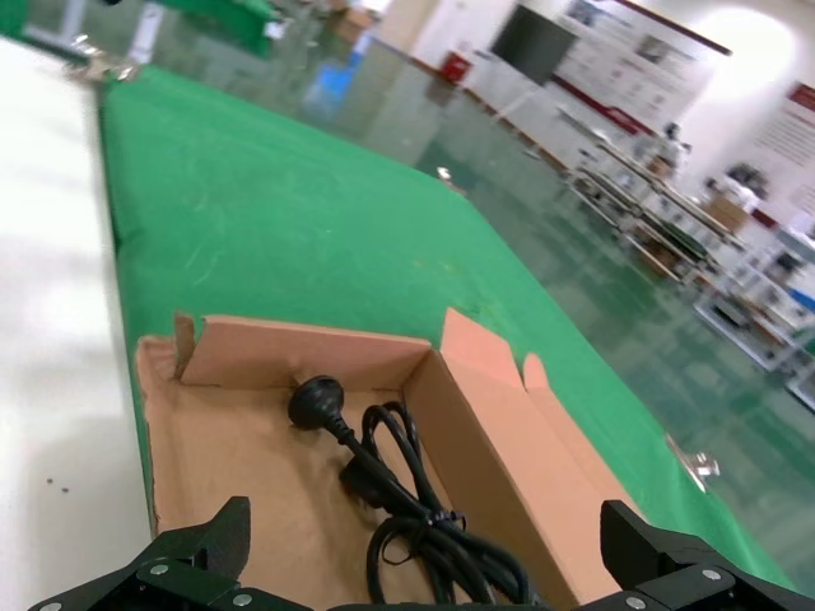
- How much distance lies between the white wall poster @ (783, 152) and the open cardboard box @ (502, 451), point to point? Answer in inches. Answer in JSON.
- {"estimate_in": 241.2}
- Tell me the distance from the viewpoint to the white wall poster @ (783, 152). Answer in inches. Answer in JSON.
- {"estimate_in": 194.5}
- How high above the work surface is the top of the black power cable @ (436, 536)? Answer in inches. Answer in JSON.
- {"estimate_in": 3.3}
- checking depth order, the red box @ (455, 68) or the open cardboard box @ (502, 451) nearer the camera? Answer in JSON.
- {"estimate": "open cardboard box"}
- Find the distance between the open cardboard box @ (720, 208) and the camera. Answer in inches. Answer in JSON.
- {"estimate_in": 177.6}
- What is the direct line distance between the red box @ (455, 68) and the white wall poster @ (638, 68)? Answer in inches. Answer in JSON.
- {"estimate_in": 85.7}
